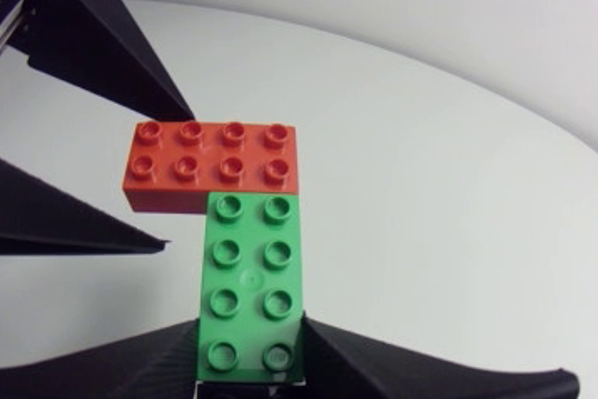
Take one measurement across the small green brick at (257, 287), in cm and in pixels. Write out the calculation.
True size: about 3.2 cm
Edge pixels: (202, 287), (301, 287)
Size in the image = 301 - 202 = 99 px
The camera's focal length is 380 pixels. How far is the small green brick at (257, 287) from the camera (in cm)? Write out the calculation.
Depth = focal length * true size / size in the image = 380 * 3.2 / 99 = 12.3 cm
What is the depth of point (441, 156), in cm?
43.0
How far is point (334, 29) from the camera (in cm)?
65.6
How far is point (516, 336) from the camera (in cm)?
28.0
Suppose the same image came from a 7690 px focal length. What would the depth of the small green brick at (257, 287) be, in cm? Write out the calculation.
Depth = focal length * true size / size in the image = 7690 * 3.2 / 99 = 248.6 cm
